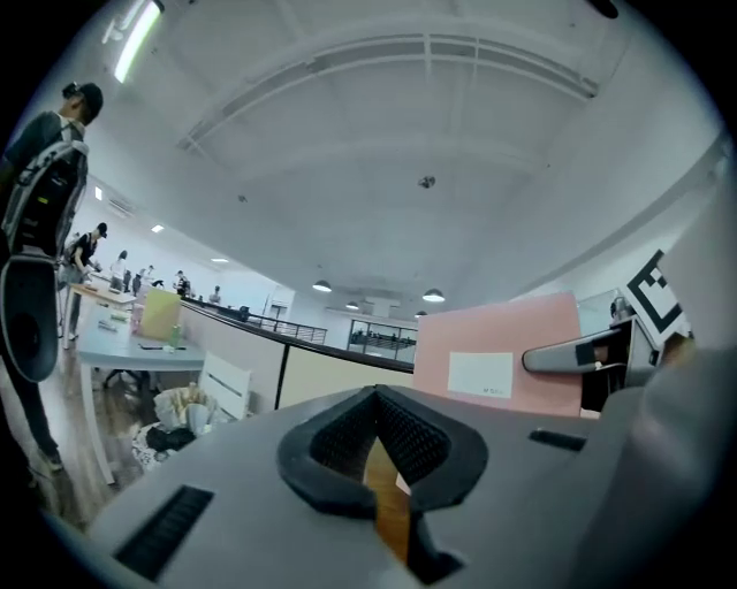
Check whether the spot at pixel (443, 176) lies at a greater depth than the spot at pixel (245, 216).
No
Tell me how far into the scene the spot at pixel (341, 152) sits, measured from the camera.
Approx. 2.1 metres
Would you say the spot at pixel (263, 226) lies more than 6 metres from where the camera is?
No
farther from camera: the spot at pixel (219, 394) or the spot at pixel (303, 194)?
The spot at pixel (303, 194)
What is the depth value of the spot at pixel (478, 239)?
Approx. 3.3 metres
